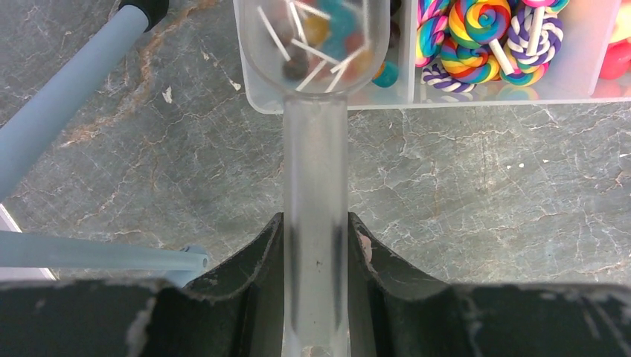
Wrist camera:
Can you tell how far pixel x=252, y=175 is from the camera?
226 mm
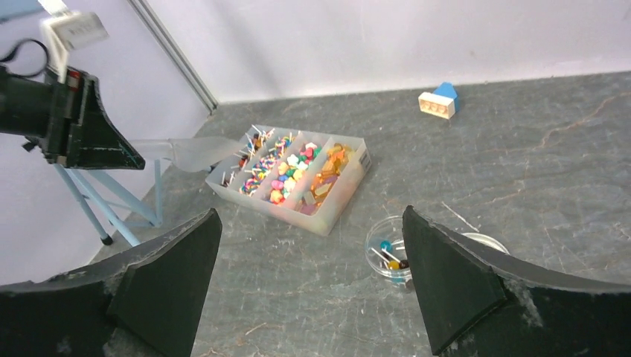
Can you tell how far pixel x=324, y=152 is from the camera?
585 mm
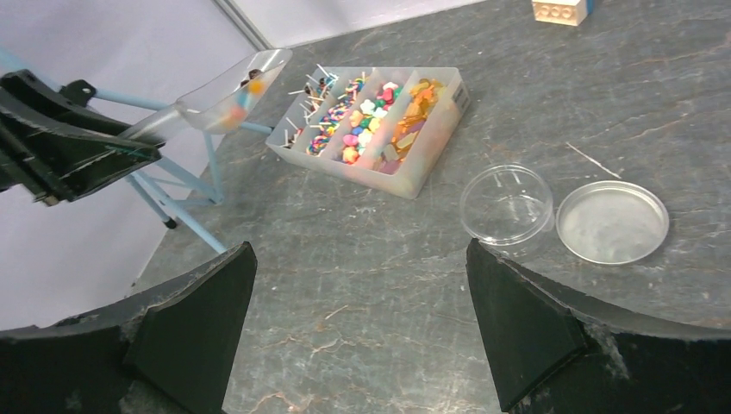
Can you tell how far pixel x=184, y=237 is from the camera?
712 mm
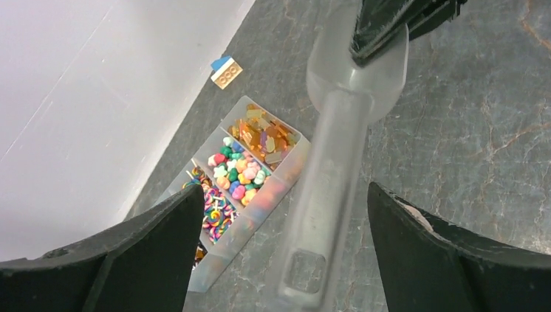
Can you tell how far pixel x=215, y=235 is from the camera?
499 mm
